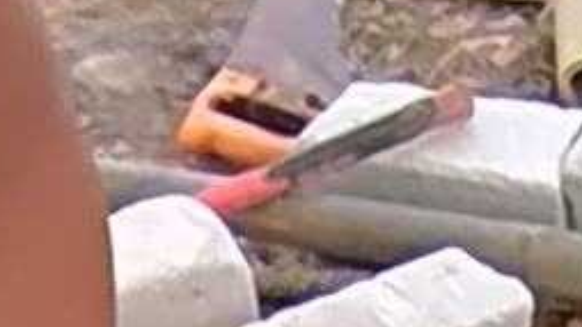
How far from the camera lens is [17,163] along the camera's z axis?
0.356m

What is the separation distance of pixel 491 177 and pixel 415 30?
0.363 meters

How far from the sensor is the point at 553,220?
1.000 metres

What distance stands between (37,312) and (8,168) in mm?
39

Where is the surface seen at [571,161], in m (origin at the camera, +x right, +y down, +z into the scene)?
(0.195, -0.001, 1.033)

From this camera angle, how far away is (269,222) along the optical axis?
1.068m

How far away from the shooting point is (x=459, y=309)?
0.861 meters

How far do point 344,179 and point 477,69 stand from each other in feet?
0.828

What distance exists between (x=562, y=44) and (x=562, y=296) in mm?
320

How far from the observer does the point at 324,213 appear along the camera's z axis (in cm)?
105.5

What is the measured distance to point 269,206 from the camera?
1.069 metres

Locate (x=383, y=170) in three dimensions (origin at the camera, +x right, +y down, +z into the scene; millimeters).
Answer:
(68, 5, 1085)

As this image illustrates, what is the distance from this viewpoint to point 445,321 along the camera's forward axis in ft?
2.797

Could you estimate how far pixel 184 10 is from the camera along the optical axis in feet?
4.873

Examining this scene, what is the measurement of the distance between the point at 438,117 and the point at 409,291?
222mm

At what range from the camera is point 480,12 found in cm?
139.0

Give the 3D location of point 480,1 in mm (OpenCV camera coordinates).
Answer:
(178, -153, 1407)
